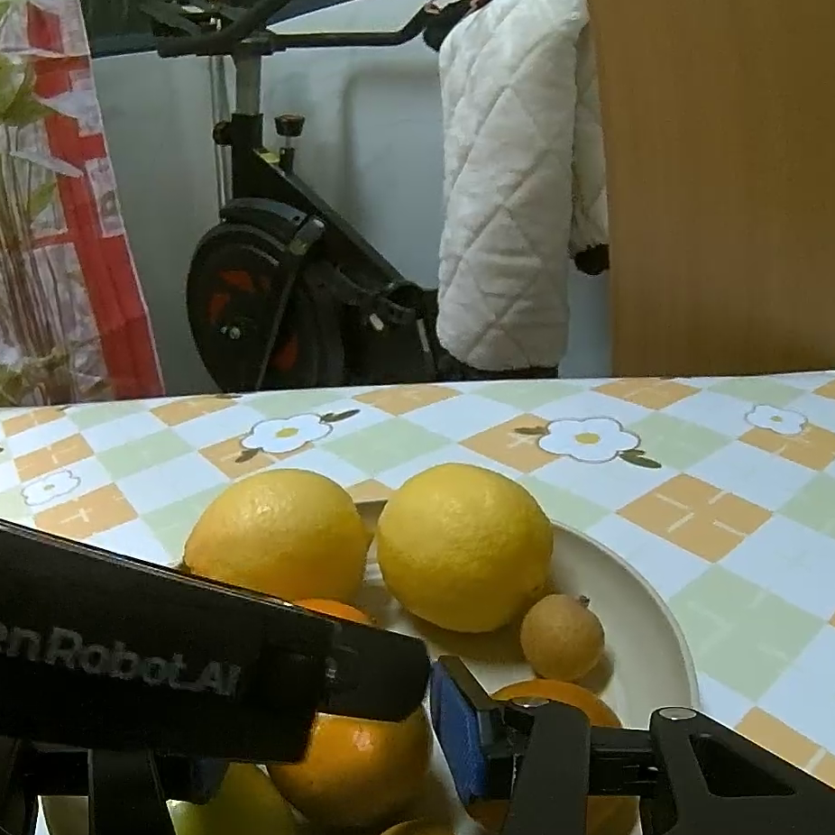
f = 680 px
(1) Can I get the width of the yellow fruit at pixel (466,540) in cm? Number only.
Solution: 5.8
